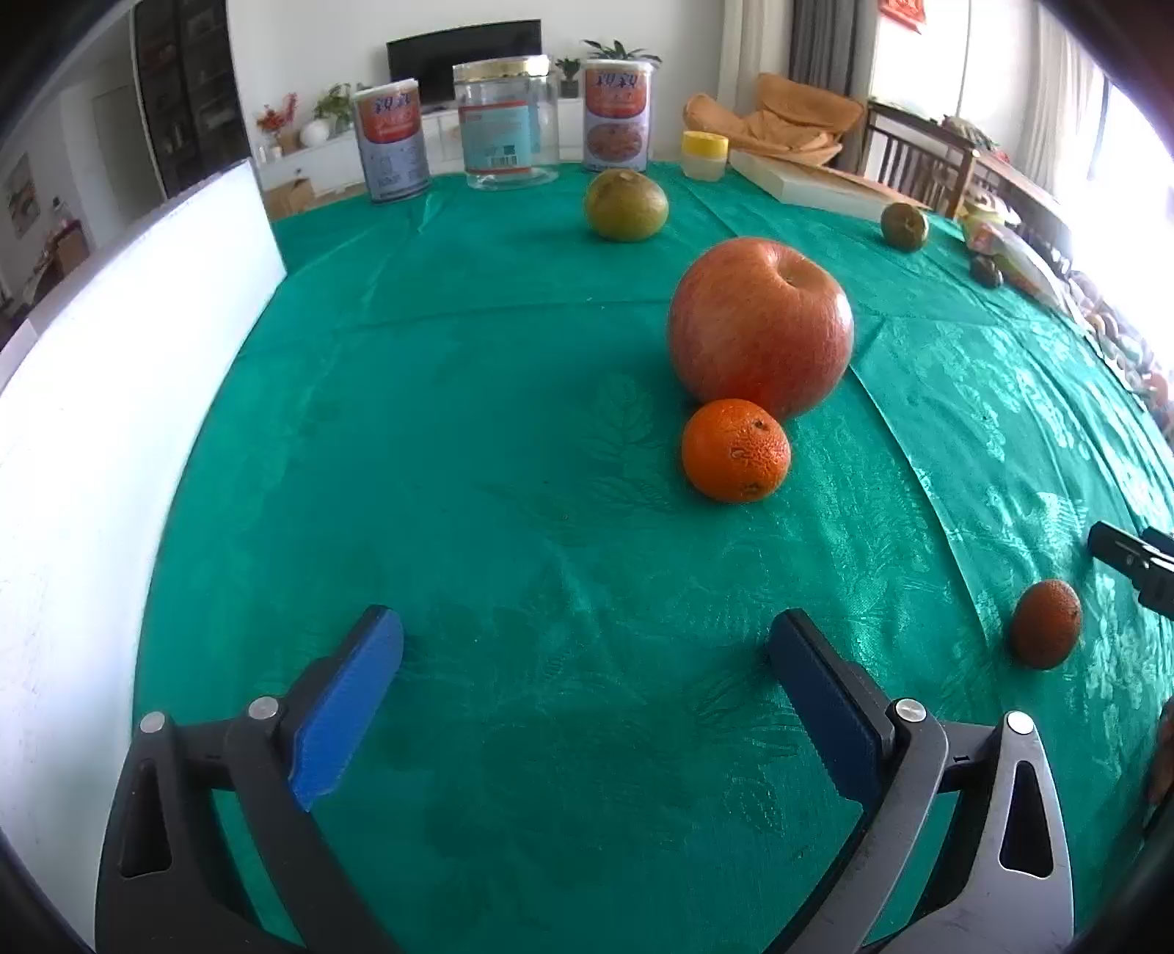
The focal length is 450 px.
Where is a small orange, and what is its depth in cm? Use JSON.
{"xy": [735, 452], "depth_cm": 12.2}
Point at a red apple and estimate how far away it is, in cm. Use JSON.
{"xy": [760, 326], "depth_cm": 12.3}
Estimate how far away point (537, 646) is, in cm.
11.2
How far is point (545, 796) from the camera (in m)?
0.090
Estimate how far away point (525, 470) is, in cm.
14.6
